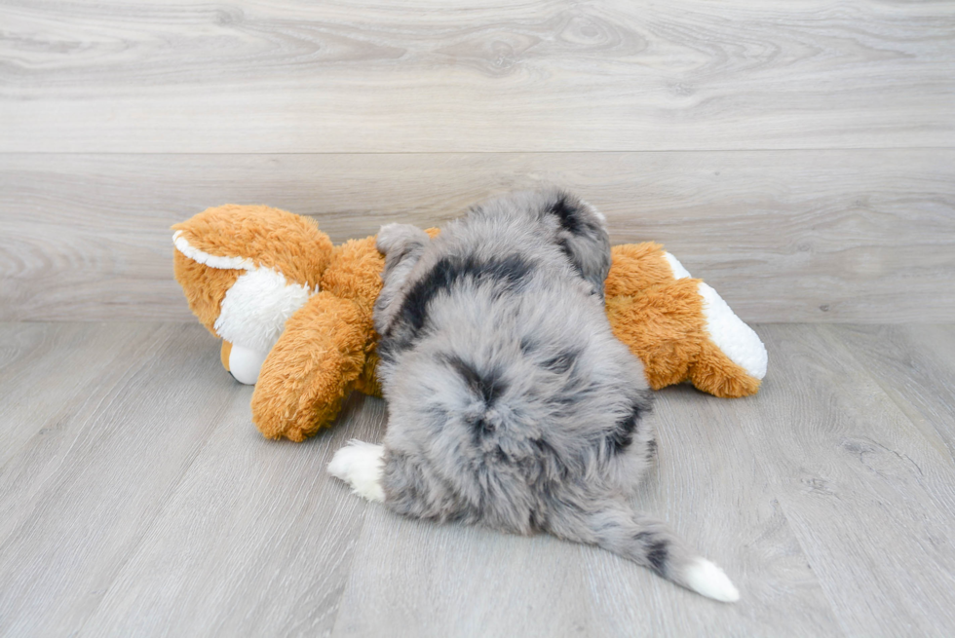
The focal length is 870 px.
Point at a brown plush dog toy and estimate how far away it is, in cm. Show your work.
Position in the image: (338, 287)
Edge pixels: (187, 297), (757, 336)
Apparent size = sqrt((757 - 187)^2 + (336 - 297)^2) = 571 px
Physical size ≈ 50.0 cm
Distance from the camera = focal length * physical size / apparent size = 870 * 50.0 / 571 = 76.2 cm
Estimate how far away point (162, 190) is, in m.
0.865
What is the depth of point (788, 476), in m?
0.673
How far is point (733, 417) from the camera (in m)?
0.749
